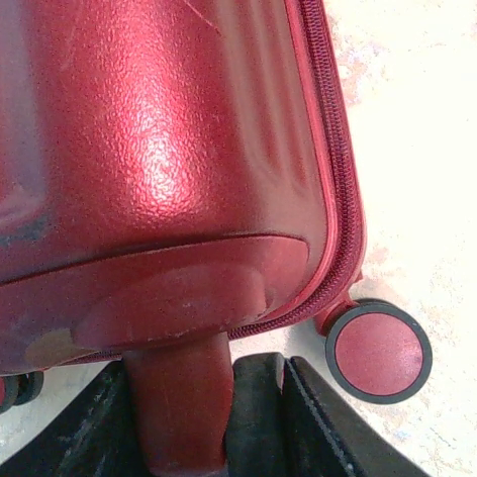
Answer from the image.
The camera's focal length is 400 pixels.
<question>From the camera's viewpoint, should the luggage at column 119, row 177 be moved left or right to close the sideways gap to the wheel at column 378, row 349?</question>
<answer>right</answer>
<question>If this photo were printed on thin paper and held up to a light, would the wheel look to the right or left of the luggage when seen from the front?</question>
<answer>right</answer>
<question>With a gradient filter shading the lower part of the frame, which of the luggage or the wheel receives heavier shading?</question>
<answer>the wheel</answer>
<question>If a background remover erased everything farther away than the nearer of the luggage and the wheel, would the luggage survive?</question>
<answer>yes</answer>
